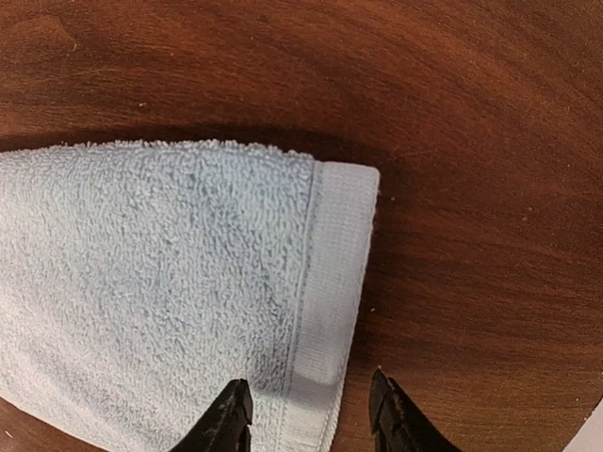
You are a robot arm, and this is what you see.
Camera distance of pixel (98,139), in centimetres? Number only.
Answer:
9.2
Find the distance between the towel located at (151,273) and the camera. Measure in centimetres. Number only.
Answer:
9.3
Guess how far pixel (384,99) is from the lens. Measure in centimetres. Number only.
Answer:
8.5
